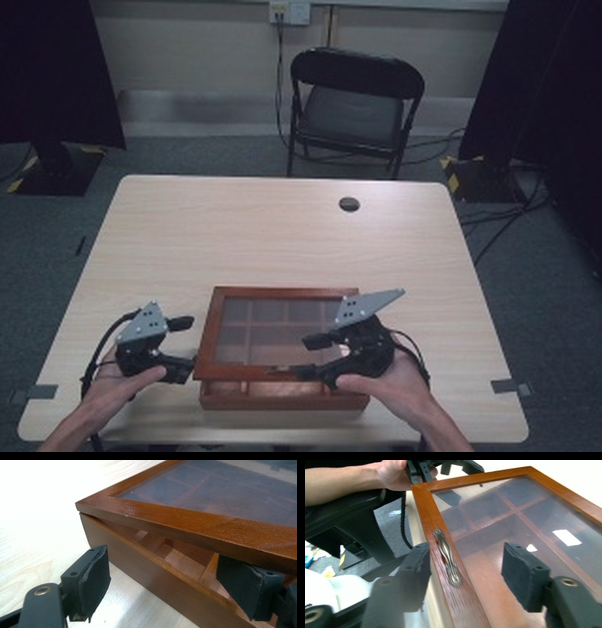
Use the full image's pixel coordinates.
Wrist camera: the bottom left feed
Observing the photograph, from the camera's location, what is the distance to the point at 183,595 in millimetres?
121

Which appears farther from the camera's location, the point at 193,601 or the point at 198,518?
the point at 193,601

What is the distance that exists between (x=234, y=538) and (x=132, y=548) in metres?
0.08

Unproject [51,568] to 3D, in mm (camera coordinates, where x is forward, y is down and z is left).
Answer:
(165, 27, 106)

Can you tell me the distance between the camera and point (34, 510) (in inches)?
8.94

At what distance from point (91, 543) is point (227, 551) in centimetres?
14.7

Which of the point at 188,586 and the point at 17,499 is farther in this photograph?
the point at 17,499

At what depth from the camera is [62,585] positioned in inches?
2.64

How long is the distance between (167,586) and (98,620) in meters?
0.07

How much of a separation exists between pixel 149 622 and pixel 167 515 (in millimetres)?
99

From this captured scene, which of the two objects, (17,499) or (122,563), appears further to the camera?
(17,499)

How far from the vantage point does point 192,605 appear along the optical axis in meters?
0.12

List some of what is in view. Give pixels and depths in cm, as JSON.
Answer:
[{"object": "lid", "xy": [195, 526], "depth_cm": 8.0}, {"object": "base wall", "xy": [140, 575], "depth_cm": 14.8}]

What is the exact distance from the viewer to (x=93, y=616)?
137mm

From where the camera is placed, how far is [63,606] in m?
0.06

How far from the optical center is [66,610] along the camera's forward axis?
6.6cm

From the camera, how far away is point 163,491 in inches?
7.23

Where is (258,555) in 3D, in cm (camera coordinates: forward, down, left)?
(6.2, 0.5, -4.5)
